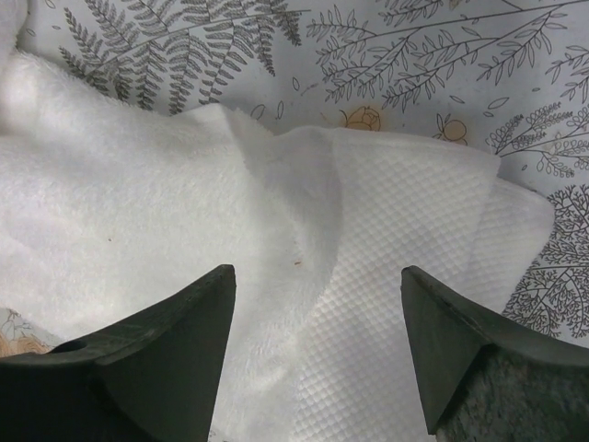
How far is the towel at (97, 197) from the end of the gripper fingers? 0.13 m
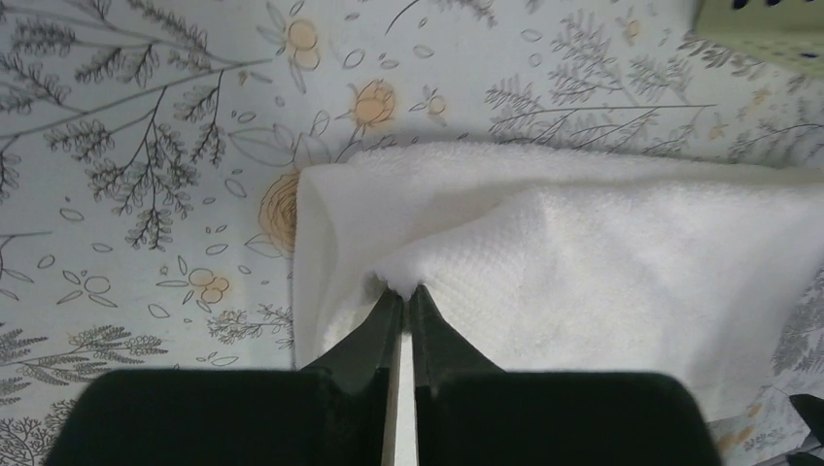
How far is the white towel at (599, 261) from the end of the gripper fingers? 0.14 m
